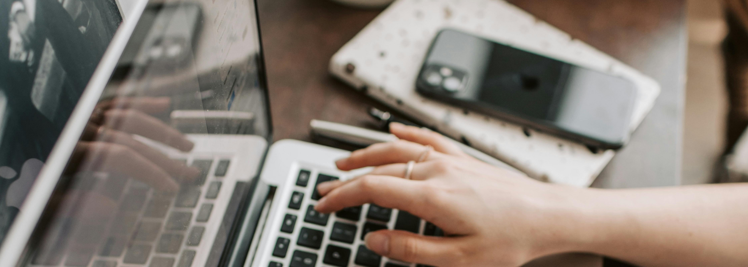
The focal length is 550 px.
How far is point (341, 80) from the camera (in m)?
0.380
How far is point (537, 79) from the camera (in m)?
0.369
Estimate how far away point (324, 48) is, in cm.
39.8
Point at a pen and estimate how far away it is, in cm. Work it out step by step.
Location: (383, 136)
Endpoints: (309, 126), (522, 172)
Span in pixels = √((522 - 309)² + (172 - 126)²) = 218 px
Actual span ≈ 13.7 cm
Distance from the camera = focal length × actual span / span in pixels = 550 × 13.7 / 218 = 34.6 cm
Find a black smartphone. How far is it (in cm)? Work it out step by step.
Location: (528, 89)
Endpoints: (425, 61), (630, 118)
Span in pixels = √((630 - 425)² + (118 - 61)²) = 213 px
Actual span ≈ 13.9 cm
Distance from the camera = focal length × actual span / span in pixels = 550 × 13.9 / 213 = 35.9 cm
